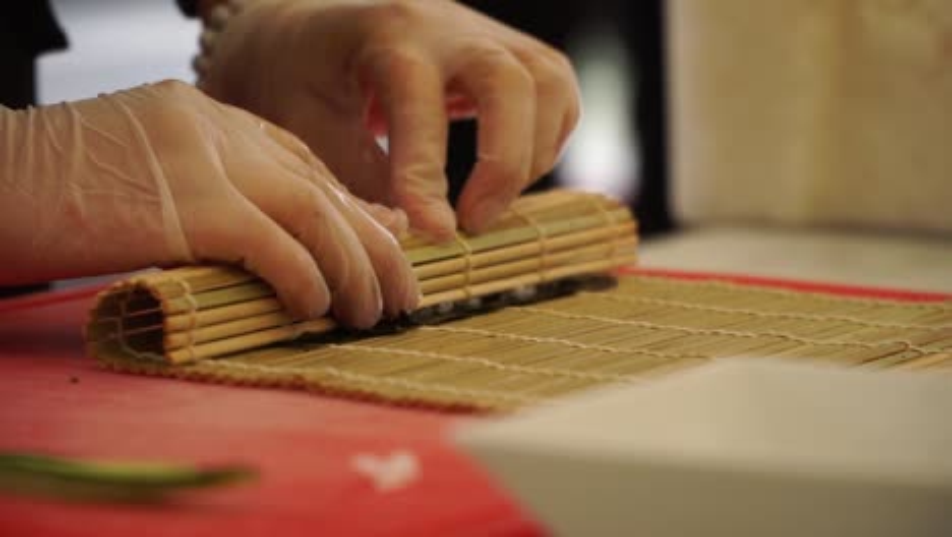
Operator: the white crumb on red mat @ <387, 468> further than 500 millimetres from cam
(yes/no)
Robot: Yes
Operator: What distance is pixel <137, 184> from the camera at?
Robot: Depth: 1133 millimetres.
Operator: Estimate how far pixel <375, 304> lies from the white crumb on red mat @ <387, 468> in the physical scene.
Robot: I get 250 millimetres.
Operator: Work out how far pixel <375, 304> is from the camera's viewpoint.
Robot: It's roughly 1173 millimetres from the lens.
